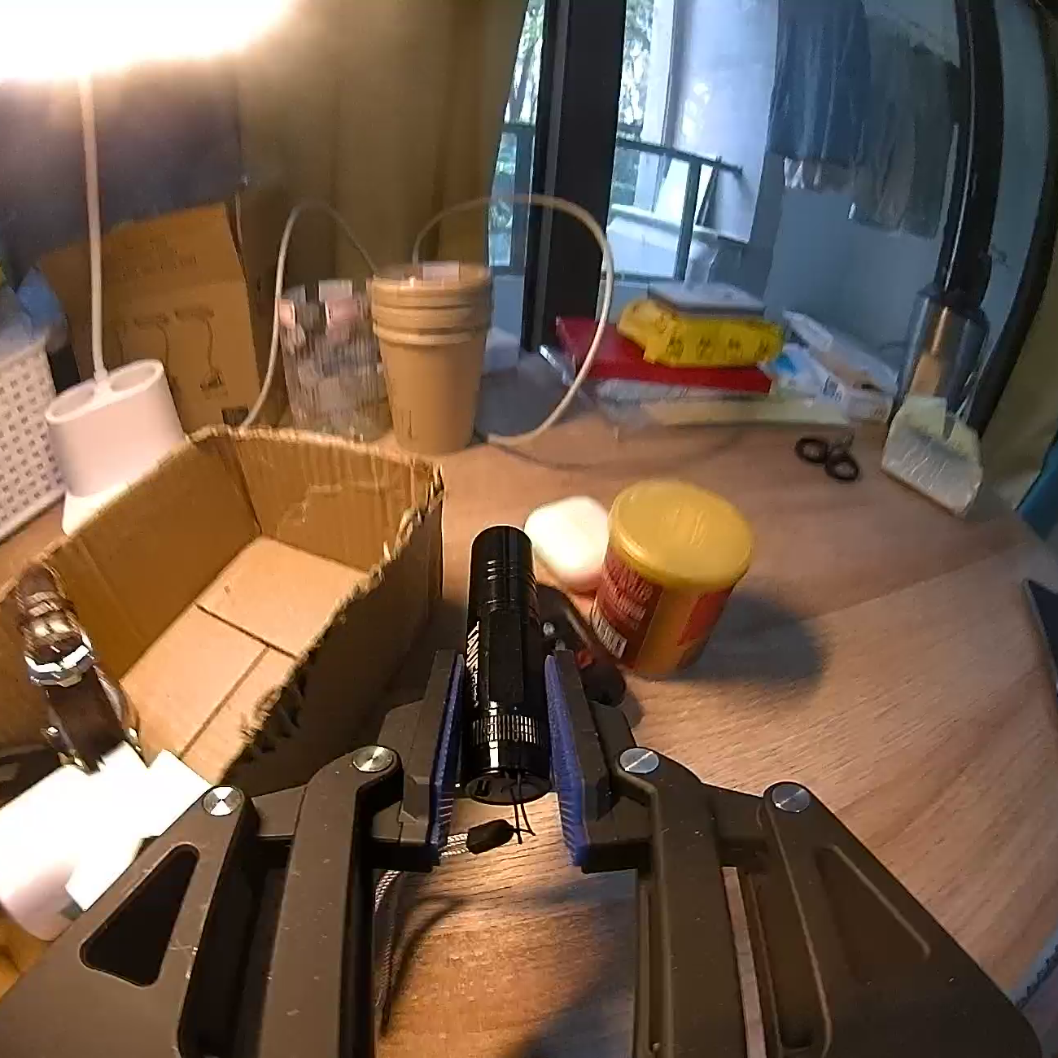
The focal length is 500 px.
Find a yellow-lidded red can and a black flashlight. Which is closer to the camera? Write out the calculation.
Yellow-lidded red can: pixel (679, 553), depth ≈ 16.6 cm
Black flashlight: pixel (507, 721), depth ≈ 10.2 cm
Compare the depths: 10.2 < 16.6
Closer to the camera: black flashlight
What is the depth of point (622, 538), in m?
0.172
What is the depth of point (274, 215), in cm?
26.0
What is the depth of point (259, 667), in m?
0.186
